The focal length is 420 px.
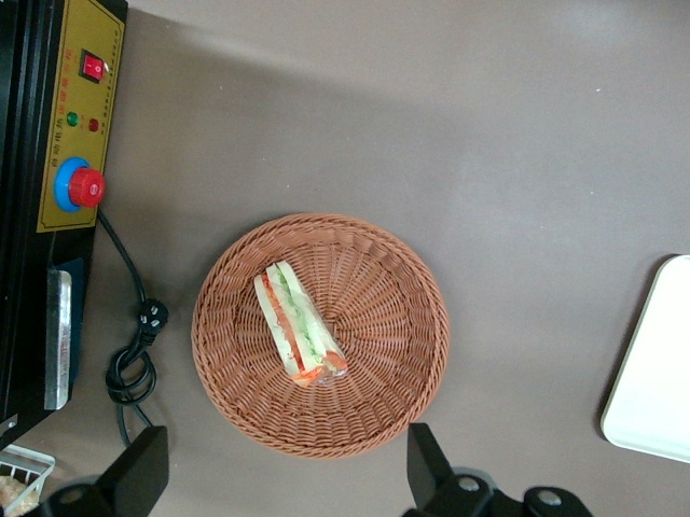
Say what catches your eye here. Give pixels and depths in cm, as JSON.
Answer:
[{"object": "tray", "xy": [652, 366], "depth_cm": 53.9}, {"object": "basket", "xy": [399, 269], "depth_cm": 48.9}, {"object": "sandwich", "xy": [299, 336], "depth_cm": 42.7}, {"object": "black control box", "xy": [27, 162], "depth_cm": 36.8}]

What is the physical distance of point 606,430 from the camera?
549 mm

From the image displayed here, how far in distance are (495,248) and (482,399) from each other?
0.656 ft

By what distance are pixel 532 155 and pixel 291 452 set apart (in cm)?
45.9

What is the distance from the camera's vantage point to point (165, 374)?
1.774 ft

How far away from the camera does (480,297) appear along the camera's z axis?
0.529m

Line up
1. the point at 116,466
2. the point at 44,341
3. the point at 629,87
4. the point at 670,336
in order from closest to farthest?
the point at 116,466
the point at 44,341
the point at 629,87
the point at 670,336

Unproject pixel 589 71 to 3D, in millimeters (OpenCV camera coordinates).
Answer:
(285, -228, 491)

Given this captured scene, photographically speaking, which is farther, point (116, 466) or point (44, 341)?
point (44, 341)

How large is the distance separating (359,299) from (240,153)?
227 millimetres

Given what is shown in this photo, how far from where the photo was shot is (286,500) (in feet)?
1.863

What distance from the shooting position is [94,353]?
53.6 cm

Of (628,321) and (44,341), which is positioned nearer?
(44,341)

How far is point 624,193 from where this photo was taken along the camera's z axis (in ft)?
1.679

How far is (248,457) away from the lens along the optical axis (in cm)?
55.8

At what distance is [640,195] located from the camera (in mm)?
512

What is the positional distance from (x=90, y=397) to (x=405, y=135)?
1.728 ft

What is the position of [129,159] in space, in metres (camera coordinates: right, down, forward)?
(-0.263, -0.125, 0.502)
